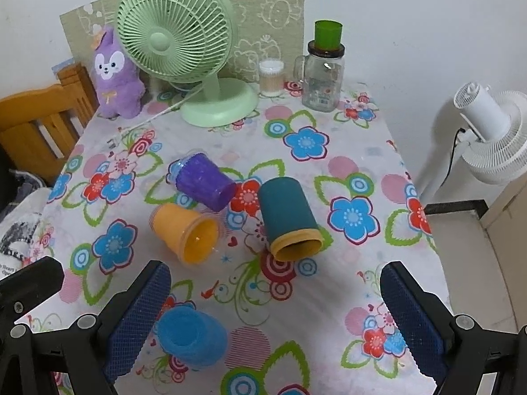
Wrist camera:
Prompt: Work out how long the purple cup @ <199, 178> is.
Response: Roughly 8.8 cm.

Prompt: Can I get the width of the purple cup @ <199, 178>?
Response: Roughly 5.8 cm.

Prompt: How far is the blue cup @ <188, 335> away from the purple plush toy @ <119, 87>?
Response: Roughly 54.0 cm.

